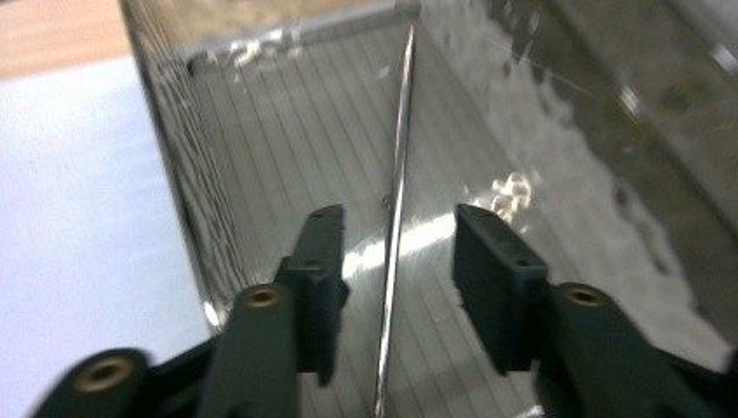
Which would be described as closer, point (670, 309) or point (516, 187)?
point (670, 309)

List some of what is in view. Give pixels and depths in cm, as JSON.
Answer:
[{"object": "metal chopstick", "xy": [399, 175], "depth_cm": 19.8}]

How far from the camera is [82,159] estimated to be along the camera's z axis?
0.630 feet

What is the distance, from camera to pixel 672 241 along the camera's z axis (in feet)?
0.439

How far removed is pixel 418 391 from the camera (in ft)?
0.525

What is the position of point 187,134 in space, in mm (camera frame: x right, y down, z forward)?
(-74, -30, 153)

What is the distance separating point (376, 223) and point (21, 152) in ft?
0.606

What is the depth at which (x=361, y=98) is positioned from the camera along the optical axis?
0.709 feet

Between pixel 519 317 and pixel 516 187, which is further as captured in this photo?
pixel 516 187

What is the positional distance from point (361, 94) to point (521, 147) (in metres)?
0.092

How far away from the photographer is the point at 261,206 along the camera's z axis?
18.8 centimetres

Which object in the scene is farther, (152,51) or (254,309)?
(152,51)

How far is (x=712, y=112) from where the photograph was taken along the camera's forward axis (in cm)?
15.0

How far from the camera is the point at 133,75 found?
0.214m

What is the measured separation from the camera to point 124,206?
18.3 cm

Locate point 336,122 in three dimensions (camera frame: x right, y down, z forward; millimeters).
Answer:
(-18, -48, 209)

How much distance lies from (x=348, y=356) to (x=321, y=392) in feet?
0.060

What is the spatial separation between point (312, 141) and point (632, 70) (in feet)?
0.519
